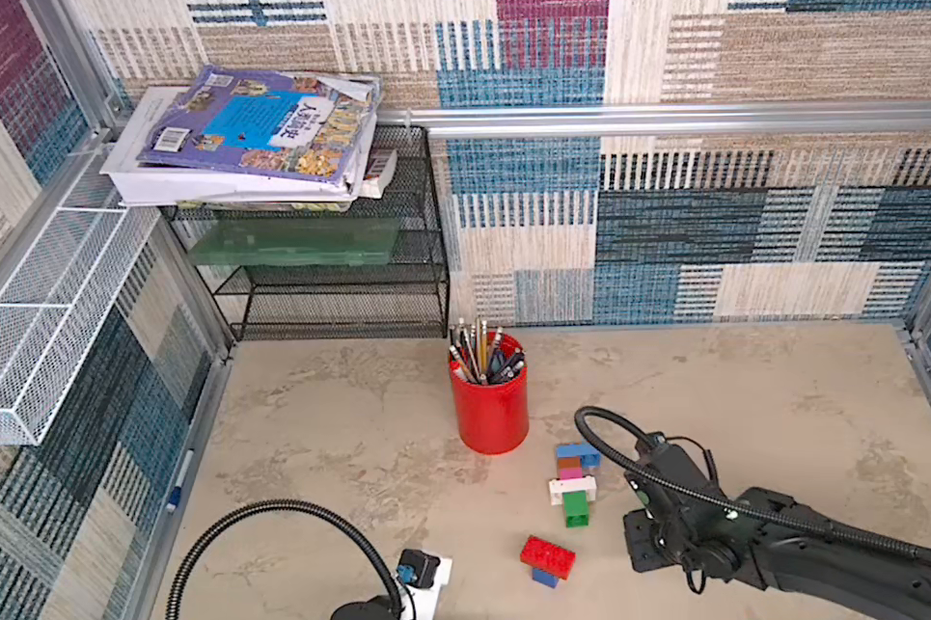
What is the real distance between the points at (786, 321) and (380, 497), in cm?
75.1
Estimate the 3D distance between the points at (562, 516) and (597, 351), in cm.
32.3
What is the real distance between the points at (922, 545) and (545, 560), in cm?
51.1
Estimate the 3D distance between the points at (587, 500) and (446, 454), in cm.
22.2
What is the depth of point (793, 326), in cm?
125.7
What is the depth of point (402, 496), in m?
1.035
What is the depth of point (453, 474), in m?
1.057
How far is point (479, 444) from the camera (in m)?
1.085
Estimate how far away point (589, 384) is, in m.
1.165
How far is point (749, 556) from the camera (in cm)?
61.8
